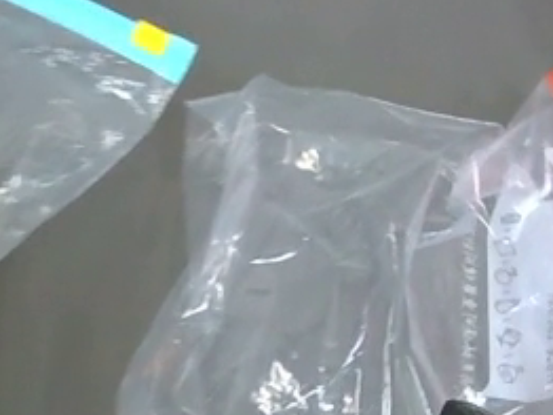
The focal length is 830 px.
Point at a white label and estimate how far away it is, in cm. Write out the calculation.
Location: (541, 285)
Edge pixels: (541, 186), (541, 399)
Size in the image = 399 - 186 = 213 px
Physical size: about 11.4 cm
Distance = focal length * physical size / size in the image = 830 * 11.4 / 213 = 44.4 cm
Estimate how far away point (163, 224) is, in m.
0.415
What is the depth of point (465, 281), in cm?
42.1
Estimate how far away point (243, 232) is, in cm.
41.8
